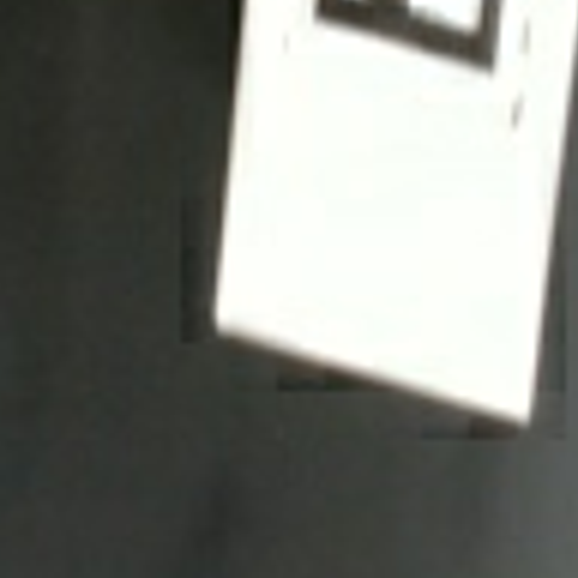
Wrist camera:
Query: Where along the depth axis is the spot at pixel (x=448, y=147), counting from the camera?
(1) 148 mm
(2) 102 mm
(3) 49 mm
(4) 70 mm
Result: (2) 102 mm
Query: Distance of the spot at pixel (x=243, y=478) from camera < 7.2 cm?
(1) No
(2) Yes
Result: (1) No
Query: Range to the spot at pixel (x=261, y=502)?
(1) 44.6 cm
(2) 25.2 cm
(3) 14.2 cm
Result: (3) 14.2 cm
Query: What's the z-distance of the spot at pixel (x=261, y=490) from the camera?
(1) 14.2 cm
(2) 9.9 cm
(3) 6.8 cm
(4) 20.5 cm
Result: (1) 14.2 cm
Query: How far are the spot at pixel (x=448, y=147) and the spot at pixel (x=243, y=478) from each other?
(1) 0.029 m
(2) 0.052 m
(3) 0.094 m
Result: (2) 0.052 m
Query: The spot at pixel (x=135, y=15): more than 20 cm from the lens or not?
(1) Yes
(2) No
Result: (2) No
